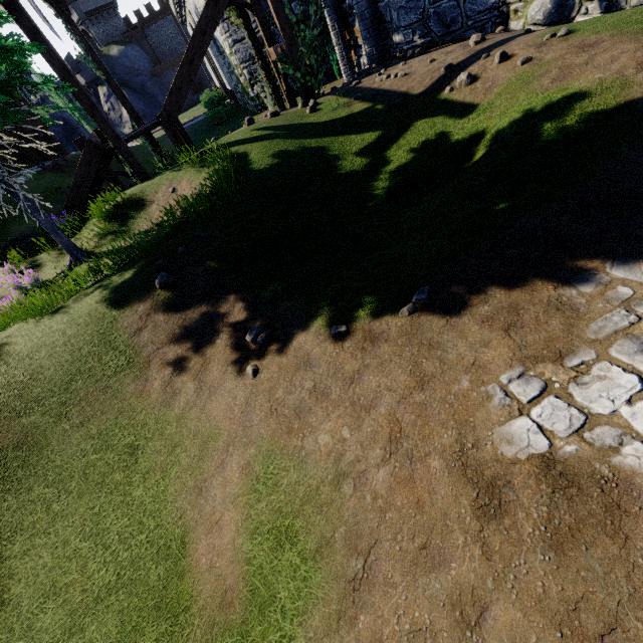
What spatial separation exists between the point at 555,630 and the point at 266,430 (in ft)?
8.31

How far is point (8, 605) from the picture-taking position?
3299 mm

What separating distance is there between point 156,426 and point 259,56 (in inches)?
649

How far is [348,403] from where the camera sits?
3.12 meters

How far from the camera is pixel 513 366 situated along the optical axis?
2.68 m

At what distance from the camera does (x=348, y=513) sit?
2.54 m

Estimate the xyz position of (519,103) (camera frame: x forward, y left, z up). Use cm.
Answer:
(537, -331, 363)

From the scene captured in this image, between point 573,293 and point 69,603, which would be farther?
point 69,603

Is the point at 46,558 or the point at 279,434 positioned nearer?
the point at 279,434

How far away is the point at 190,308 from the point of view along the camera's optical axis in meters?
5.36

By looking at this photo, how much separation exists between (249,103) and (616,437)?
1004 inches

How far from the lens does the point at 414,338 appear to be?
3299 mm

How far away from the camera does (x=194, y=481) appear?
3457 millimetres

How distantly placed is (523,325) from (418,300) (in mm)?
1040

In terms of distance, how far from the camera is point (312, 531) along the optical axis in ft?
8.48

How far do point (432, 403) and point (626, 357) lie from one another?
4.71 feet

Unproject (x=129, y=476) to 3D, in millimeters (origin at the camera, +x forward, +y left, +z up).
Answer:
(3855, 2307, -1861)

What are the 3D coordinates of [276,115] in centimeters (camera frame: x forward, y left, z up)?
(970, 135, 623)

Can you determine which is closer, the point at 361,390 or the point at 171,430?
the point at 361,390

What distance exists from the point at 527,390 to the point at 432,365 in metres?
0.77

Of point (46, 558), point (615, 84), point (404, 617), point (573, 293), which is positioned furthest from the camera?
point (615, 84)

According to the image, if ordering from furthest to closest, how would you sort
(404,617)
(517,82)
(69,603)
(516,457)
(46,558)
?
(517,82) → (46,558) → (69,603) → (516,457) → (404,617)

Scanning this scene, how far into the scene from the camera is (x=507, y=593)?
1.88 metres
